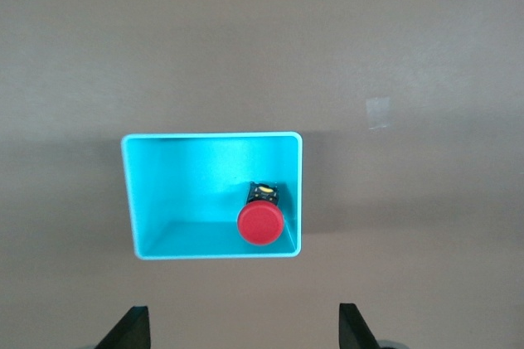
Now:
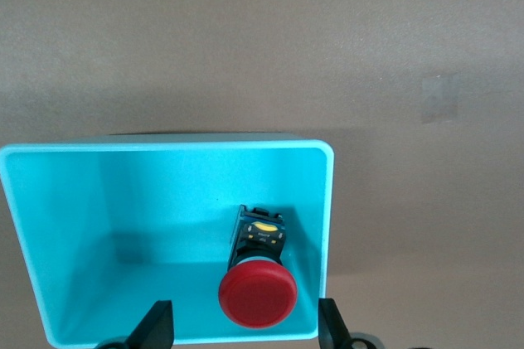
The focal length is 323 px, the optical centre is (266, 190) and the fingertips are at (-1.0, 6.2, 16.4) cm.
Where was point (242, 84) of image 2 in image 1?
[252, 104]
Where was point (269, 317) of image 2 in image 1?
[266, 237]
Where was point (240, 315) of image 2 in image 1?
[248, 234]
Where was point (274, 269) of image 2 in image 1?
[269, 206]
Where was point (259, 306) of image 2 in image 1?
[259, 228]
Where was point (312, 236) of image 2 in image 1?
[293, 193]
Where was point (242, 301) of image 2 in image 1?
[250, 224]
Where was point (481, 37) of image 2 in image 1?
[400, 74]
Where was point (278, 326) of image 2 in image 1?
[272, 246]
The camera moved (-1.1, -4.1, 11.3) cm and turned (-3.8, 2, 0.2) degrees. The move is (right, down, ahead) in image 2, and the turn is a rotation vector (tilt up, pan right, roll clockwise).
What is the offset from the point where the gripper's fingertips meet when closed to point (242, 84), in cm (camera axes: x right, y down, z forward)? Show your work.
Match in image 1: (252, 104)
Lens distortion: small
With the camera's turn undone = (252, 104) rotated by (3.8, -2, -0.2) degrees = (240, 80)
Shift in y = 80 - 84 = -4 px, too small to triangulate
Depth ~ 19.4 cm
Right of the camera = (x - centre x) * depth / focal length = (242 - 266) * 19.4 / 323 = -1.4 cm
Down from the camera = (y - centre y) * depth / focal length = (84 - 190) * 19.4 / 323 = -6.4 cm
From the fingertips = (right, down, depth) - fingertips = (-1.4, -6.4, 19.4) - (-1.0, 6.2, 16.4) = (-0.4, -12.6, 3.0) cm
Between the fingers? no
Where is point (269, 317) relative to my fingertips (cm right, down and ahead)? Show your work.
Match in image 1: (266, 237)
Lens distortion: small
With the camera's turn undone = (266, 237) rotated by (3.8, -2, -0.2) degrees = (255, 215)
Shift in y = 215 - 317 = -102 px
Pixels from centre = 215 - 190 = 25 px
Depth = (focal length * move down - pixels from centre * move ahead) / shift = (323 * (-4.1) - 25 * 11.3) / (-102) = (-1324.3 - 282.5) / (-102) = -1606.8 / (-102) = 15.8 cm
Right of the camera = (x - centre x) * depth / focal length = (269 - 266) * 15.8 / 323 = 0.1 cm
Down from the camera = (y - centre y) * depth / focal length = (317 - 190) * 15.8 / 323 = 6.2 cm
From the fingertips = (right, down, depth) - fingertips = (0.1, 6.2, 15.8) - (-1.0, 6.2, 16.4) = (1.1, 0.0, -0.6) cm
Between the fingers? yes
